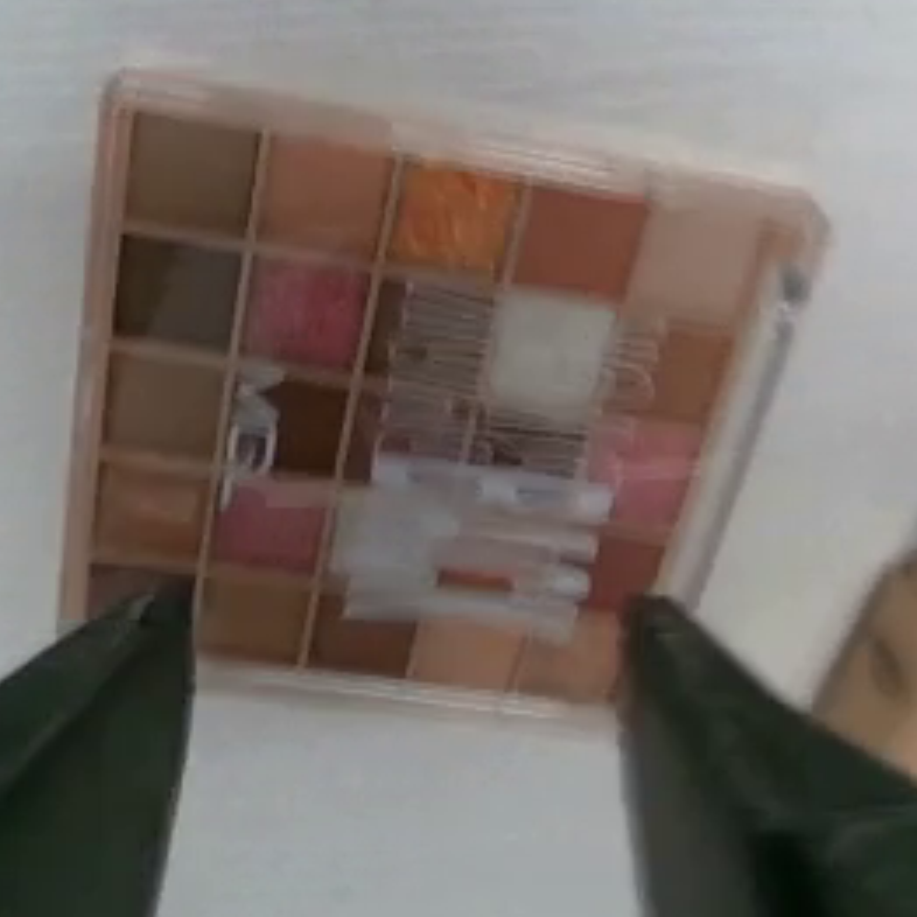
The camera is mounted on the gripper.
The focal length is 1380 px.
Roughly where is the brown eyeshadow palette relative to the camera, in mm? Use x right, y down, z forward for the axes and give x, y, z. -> (-4, -12, 214)
